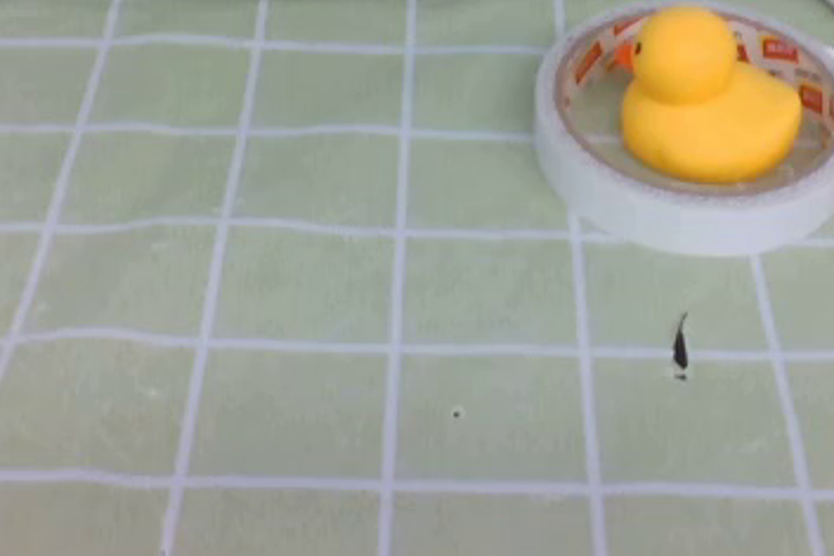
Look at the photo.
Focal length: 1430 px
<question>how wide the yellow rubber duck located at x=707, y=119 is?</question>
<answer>Just about 2 in.</answer>
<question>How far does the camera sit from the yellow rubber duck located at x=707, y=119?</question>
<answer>It's roughly 16 in from the lens.</answer>
